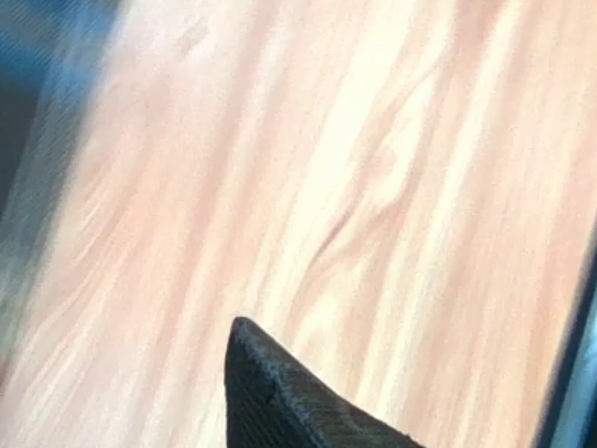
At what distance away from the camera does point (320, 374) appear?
0.292 meters

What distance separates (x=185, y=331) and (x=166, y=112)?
0.197ft

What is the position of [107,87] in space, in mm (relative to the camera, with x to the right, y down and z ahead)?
(-50, -36, 255)

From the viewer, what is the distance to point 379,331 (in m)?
0.300

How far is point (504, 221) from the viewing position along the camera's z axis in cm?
31.6

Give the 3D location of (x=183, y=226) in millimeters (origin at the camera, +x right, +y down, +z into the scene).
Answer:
(-32, 1, 268)

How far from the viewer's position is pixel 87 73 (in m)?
0.252

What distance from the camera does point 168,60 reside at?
0.262m

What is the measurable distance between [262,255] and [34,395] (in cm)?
7.4

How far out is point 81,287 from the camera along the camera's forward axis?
25.7 centimetres

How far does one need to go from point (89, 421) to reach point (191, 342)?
0.035m

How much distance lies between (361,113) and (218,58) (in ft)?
0.152

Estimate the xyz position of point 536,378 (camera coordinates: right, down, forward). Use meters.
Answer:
(0.071, 0.048, 0.327)

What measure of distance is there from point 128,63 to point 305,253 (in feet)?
0.243

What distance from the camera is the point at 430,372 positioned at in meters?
0.309

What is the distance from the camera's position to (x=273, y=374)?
0.122 m

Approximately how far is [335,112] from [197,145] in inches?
1.68

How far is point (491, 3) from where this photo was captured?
12.08 inches
